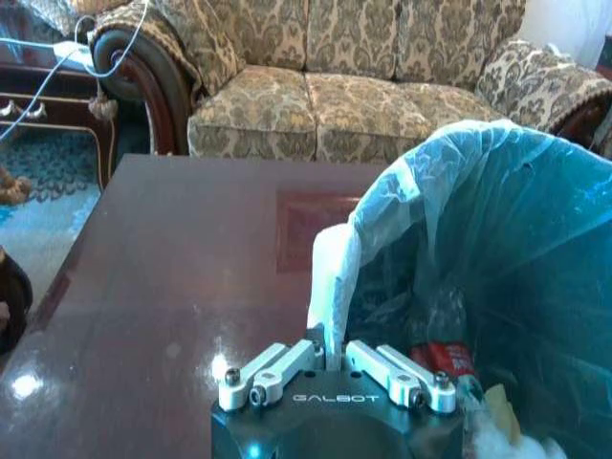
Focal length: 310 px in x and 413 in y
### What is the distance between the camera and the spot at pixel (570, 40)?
2.18 m

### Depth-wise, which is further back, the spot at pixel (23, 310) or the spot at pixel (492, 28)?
the spot at pixel (492, 28)

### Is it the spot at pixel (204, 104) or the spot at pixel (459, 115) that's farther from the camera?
the spot at pixel (459, 115)

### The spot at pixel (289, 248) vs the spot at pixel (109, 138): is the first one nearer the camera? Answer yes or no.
yes

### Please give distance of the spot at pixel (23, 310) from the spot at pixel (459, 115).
1.83 m

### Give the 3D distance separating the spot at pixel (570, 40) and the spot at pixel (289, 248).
2.61 m

